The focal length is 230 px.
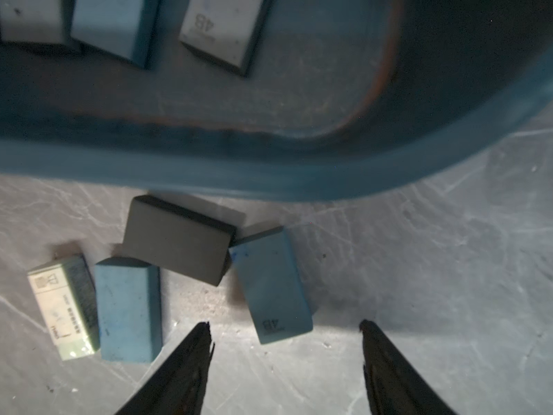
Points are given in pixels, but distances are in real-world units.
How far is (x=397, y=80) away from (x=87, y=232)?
0.149 meters

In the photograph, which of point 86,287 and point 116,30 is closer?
point 116,30

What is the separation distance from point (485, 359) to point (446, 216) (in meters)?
0.068

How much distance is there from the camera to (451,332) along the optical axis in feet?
0.348

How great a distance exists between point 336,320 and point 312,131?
0.081m

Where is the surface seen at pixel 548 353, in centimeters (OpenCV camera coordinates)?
(12.6, 6.3, 10.3)

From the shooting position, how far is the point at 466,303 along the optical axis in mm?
103

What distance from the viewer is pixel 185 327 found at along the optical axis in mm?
118

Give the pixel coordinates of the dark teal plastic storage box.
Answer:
(285, 180)

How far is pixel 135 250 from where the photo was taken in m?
0.104

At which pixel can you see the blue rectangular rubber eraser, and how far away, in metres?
[270,284], 0.100 metres

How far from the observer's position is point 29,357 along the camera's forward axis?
13.0 centimetres

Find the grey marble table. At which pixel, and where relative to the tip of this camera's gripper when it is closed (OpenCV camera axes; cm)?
(465, 287), offset (8.1, -1.5, 0.6)

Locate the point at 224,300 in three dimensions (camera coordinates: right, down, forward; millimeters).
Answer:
(-25, 42, 114)

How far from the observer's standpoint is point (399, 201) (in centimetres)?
10.0

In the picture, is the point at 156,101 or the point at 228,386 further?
the point at 228,386

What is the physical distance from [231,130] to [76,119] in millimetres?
67

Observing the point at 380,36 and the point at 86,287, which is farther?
the point at 86,287

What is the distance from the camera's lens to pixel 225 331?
0.117 metres

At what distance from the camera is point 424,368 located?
110mm

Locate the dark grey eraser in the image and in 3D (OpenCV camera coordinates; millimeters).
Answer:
(177, 240), at (-42, 13, 102)
